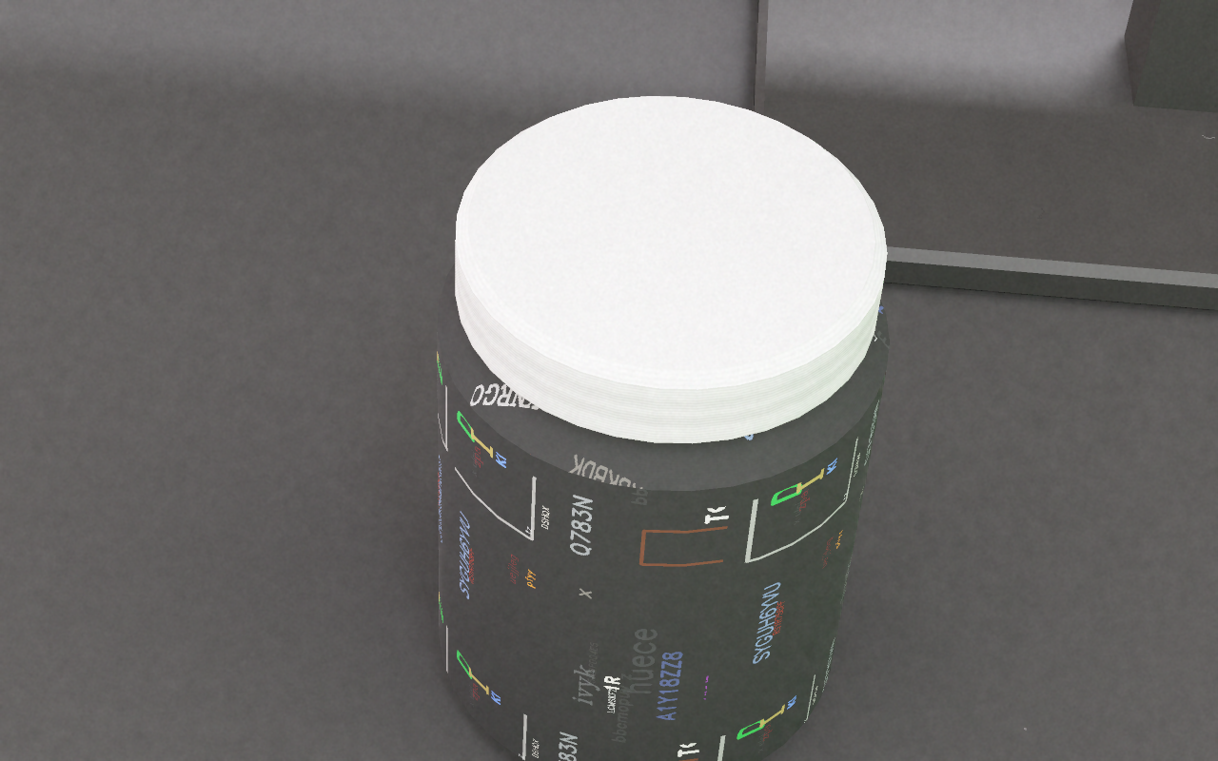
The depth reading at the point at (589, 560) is 352 mm.
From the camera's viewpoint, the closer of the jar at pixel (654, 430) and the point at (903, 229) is the jar at pixel (654, 430).
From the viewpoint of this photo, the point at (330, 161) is 508 mm away.
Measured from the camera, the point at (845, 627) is 425 mm away.
